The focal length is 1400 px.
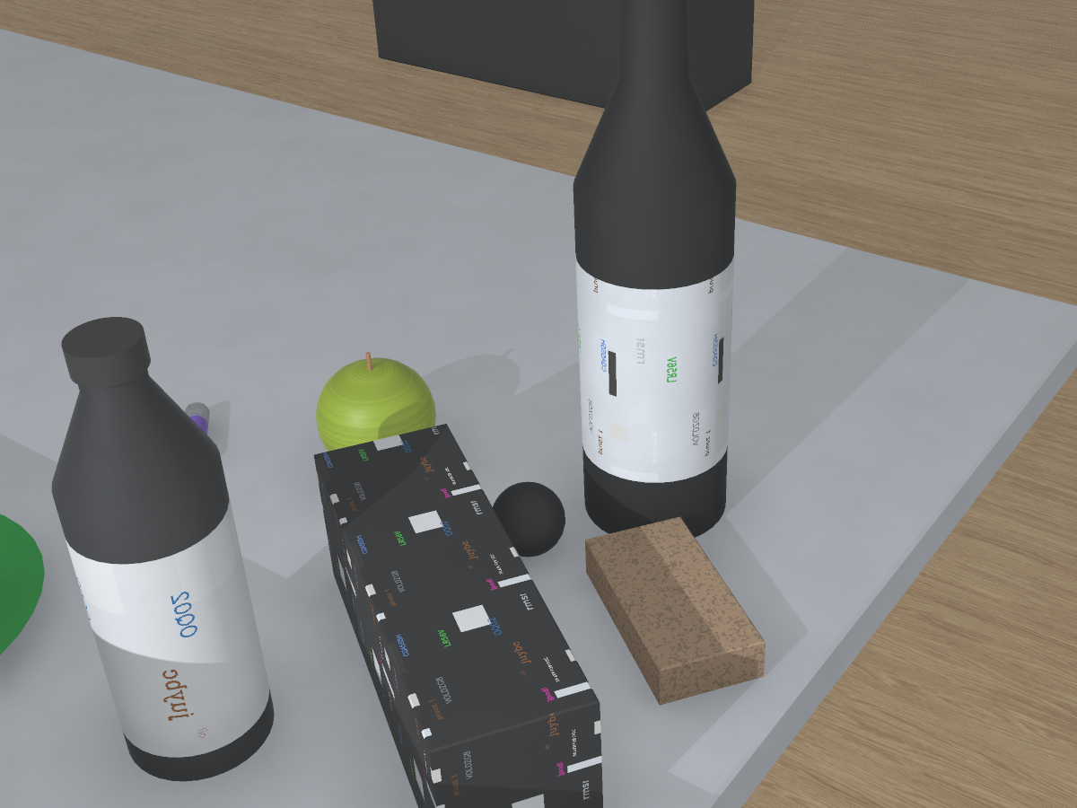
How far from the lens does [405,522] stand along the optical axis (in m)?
0.624

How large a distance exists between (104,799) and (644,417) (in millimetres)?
299

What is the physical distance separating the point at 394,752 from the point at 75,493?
0.183 metres

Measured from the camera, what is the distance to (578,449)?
2.616 feet

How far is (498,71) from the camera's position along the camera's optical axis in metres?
3.223

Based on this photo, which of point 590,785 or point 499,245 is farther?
point 499,245

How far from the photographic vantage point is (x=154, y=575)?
54.2 centimetres

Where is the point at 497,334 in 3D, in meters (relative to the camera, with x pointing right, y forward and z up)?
(-0.027, 0.910, 0.045)

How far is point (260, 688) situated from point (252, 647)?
0.023 meters

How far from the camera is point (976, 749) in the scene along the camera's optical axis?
1502 millimetres

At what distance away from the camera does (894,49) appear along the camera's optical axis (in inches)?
130.60

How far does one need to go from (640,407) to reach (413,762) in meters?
0.208

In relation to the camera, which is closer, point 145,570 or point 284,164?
point 145,570

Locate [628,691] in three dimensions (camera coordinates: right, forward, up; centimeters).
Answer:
(4.1, 63.6, -13.1)

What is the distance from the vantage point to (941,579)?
5.688ft

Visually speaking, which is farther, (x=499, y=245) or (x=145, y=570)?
(x=499, y=245)

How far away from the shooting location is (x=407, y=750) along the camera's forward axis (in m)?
0.577

